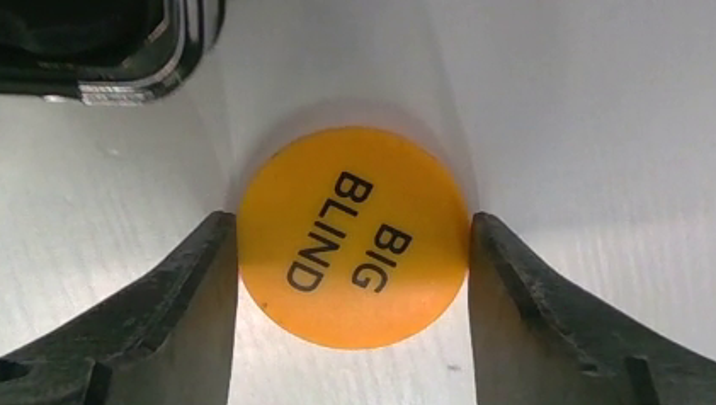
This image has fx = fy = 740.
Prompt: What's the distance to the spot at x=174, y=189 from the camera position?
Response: 15 cm

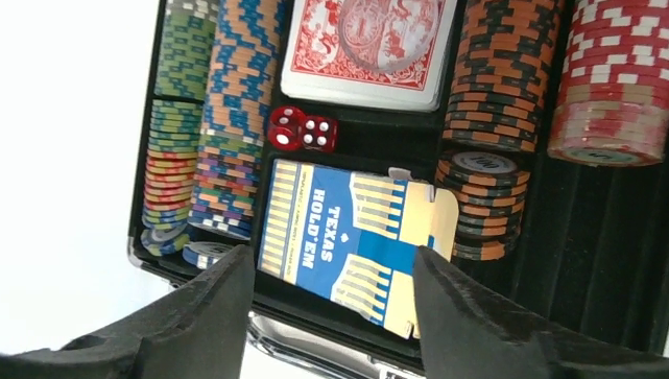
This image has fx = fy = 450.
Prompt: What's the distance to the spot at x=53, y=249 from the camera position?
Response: 41 cm

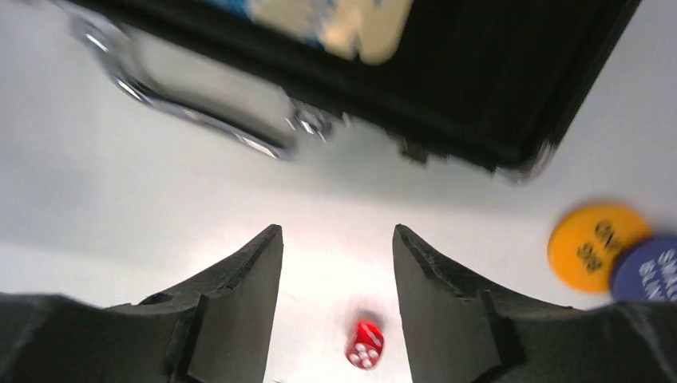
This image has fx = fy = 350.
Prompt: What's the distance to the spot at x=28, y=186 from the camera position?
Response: 20 cm

